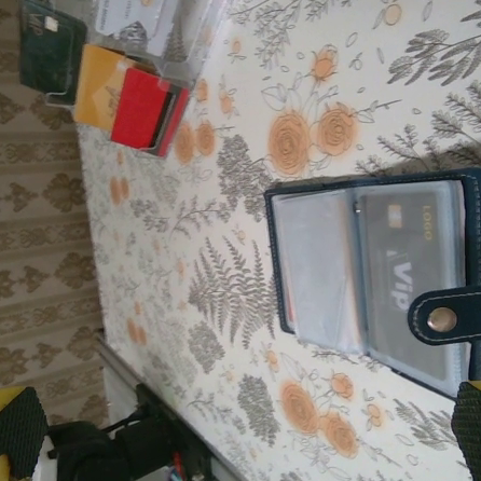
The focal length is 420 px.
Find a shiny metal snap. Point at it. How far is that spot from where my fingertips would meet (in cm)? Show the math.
Where the fingertips would meet: pixel (250, 403), depth ≈ 9.3 cm
Shiny metal snap: pixel (441, 321), depth ≈ 16.1 cm
Forward = object depth - fingertip depth = 16.1 - 9.3 = 6.8 cm
Right of the fingertips ≈ 7.5 cm
Down from the fingertips ≈ -0.5 cm
Distance = √(forward² + right² + down²) = √(6.8² + 7.5² + (-0.5)²) = 10.1 cm
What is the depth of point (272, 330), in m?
0.329
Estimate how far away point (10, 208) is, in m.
0.691
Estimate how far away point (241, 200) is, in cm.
33.4
